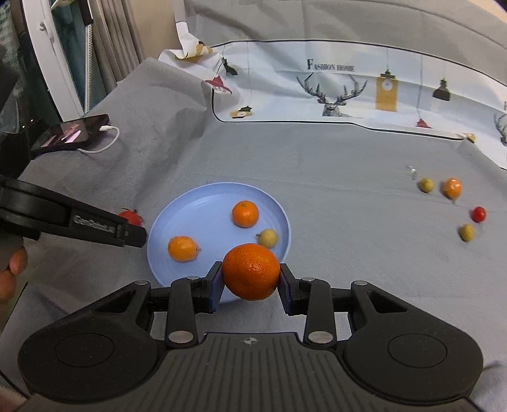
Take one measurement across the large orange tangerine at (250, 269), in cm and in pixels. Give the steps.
Actual size ≈ 3.2 cm
Edges: (249, 243), (253, 300)
Apparent size = √((253 - 249)² + (300 - 243)²) = 57 px
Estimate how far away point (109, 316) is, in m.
0.060
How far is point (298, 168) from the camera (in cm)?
42.6
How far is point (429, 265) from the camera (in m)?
0.265
